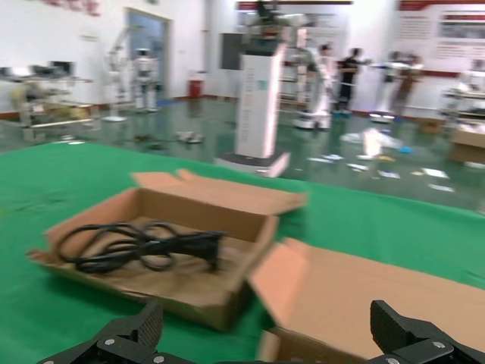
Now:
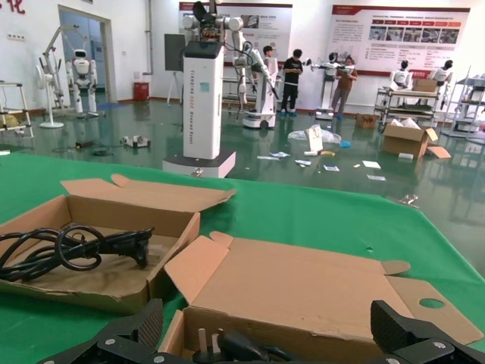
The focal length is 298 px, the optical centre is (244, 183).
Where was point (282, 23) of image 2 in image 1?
[341, 21]
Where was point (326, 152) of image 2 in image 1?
[384, 157]
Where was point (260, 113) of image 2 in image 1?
[313, 113]
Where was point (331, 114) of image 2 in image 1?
[389, 117]
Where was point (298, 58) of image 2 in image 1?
[357, 57]
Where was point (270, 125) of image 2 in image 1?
[322, 126]
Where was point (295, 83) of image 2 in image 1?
[351, 84]
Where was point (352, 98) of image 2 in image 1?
[414, 101]
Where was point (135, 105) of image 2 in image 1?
[189, 102]
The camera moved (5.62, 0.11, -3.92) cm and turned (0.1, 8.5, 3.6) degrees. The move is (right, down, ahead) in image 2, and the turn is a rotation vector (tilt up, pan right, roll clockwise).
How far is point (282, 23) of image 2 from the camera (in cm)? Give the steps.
Match in image 1: (341, 21)
Lens distortion: small
Corrected for the turn = (341, 21) rotated by (-0.1, -8.5, -3.6) degrees = (284, 23)
Shift in x = 284 − 282 = 2 px, too small to triangulate
Depth ≈ 651.1 cm
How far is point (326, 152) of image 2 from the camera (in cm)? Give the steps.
Match in image 1: (384, 157)
Lens distortion: small
Corrected for the turn = (384, 157) rotated by (-0.1, -8.5, -3.6) degrees = (331, 152)
Shift in x = 331 − 326 = 5 px, too small to triangulate
Depth ≈ 435.9 cm
